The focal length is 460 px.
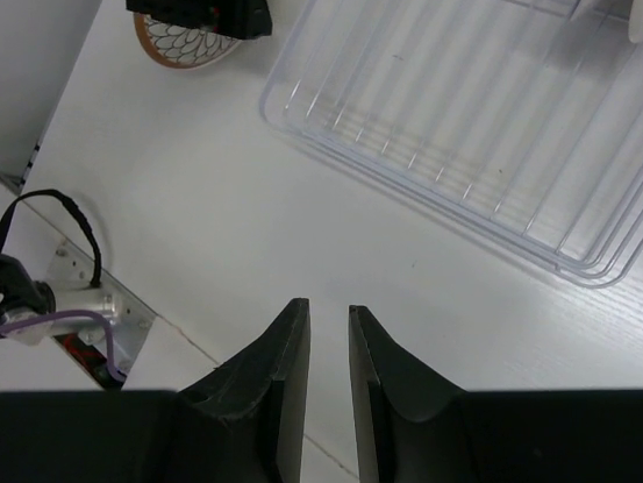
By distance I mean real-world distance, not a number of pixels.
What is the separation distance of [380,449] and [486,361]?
0.36m

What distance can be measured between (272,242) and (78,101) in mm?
388

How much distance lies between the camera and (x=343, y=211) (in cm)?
47.5

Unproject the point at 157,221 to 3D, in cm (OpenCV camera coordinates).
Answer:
(-20.6, -2.5, 58.1)

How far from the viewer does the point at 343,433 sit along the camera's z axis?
45.6cm

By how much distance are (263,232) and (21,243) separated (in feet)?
1.34

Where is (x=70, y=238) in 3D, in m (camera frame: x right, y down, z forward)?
(-0.349, -0.005, 0.640)

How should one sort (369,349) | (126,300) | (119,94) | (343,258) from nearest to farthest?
1. (369,349)
2. (343,258)
3. (126,300)
4. (119,94)

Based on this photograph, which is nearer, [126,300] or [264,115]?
[264,115]

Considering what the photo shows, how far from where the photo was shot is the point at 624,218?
0.36 m

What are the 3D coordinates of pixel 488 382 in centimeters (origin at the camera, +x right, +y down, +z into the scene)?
(15.0, 12.6, 40.2)

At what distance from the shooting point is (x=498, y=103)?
417mm

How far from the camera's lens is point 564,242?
1.257 ft

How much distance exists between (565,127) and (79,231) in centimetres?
60.1

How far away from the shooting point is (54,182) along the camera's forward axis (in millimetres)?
670

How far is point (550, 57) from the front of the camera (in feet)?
1.31

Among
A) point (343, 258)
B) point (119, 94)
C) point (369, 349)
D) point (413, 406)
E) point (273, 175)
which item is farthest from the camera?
point (119, 94)

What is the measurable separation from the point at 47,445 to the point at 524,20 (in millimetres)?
483

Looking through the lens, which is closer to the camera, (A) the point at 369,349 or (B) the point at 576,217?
(A) the point at 369,349

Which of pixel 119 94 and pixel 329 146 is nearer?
pixel 329 146

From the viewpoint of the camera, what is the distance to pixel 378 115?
466mm

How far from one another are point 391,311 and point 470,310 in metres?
0.07

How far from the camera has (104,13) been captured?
0.65m
